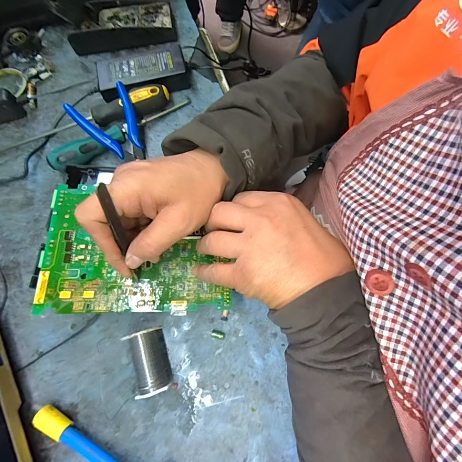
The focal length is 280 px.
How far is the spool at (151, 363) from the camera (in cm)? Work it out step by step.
Opposite edges: (142, 330), (156, 394)
Actual size ≈ 6.8 cm
Size in the image = √((156 − 142)² + (394 − 330)²) = 66 px
Depth = focal length × actual size / size in the image = 280 × 6.8 / 66 = 28.8 cm
